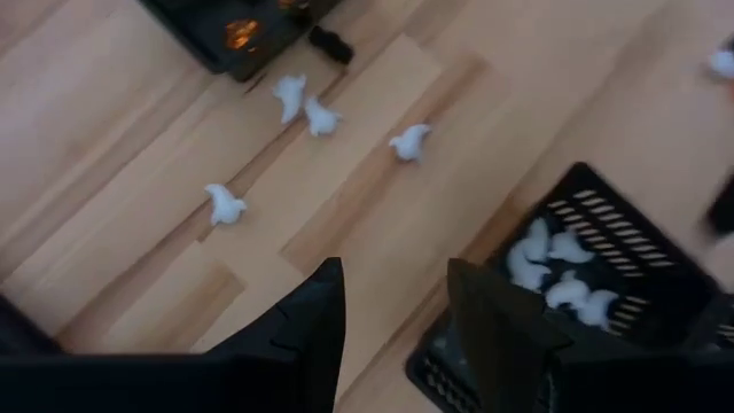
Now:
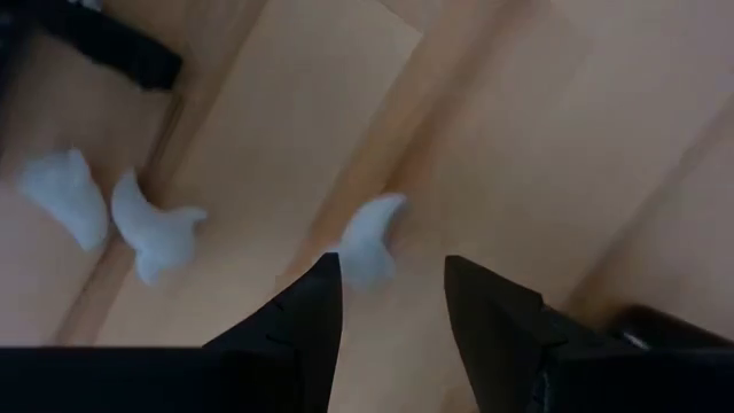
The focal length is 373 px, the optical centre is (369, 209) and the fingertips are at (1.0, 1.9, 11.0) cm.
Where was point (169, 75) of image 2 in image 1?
[350, 56]
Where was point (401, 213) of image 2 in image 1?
[428, 133]
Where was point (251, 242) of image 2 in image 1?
[360, 132]
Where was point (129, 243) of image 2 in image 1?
[308, 118]
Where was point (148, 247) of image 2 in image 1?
[318, 119]
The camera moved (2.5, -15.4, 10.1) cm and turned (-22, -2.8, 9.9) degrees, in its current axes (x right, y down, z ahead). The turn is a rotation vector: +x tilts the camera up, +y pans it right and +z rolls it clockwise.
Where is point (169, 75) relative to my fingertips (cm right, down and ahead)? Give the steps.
Match in image 1: (350, 56)
Lens distortion: small
Without the rotation = (350, 56) rotated by (22, 2.8, -9.9) degrees = (317, -147)
Shift in y = -147 − 75 = -222 px
Pixels from centre = -147 − 209 = -356 px
Depth = (focal length × move down − pixels from centre × move ahead) / shift = (373 × (-15.4) − (-356) × 10.1) / (-222) = (-5744.2 − (-3595.6)) / (-222) = -2148.6 / (-222) = 9.7 cm
Right of the camera = (x − centre x) × depth / focal length = (169 − 369) × 9.7 / 373 = -5.2 cm
Down from the camera = (y − centre y) × depth / focal length = (75 − 209) × 9.7 / 373 = -3.5 cm
From the fingertips = (right, down, depth) − fingertips = (-5.2, -3.5, 9.7) − (1.0, 1.9, 11.0) = (-6.2, -5.4, -1.3) cm
Is that point where the fingertips would close? no
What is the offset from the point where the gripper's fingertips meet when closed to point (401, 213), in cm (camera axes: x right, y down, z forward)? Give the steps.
Match in image 1: (428, 133)
Lens distortion: small
Without the rotation = (428, 133) rotated by (22, 2.8, -9.9) degrees = (429, -52)
Shift in y = -52 − 213 = -265 px
Pixels from centre = -52 − 209 = -261 px
Depth = (focal length × move down − pixels from centre × move ahead) / shift = (373 × (-15.4) − (-261) × 10.1) / (-265) = (-5744.2 − (-2636.1)) / (-265) = -3108.1 / (-265) = 11.7 cm
Right of the camera = (x − centre x) × depth / focal length = (401 − 369) × 11.7 / 373 = 1.0 cm
Down from the camera = (y − centre y) × depth / focal length = (213 − 209) × 11.7 / 373 = 0.1 cm
From the fingertips = (right, down, depth) − fingertips = (1.0, 0.1, 11.7) − (1.0, 1.9, 11.0) = (0.0, -1.8, 0.7) cm
Is that point where the fingertips would close? maybe
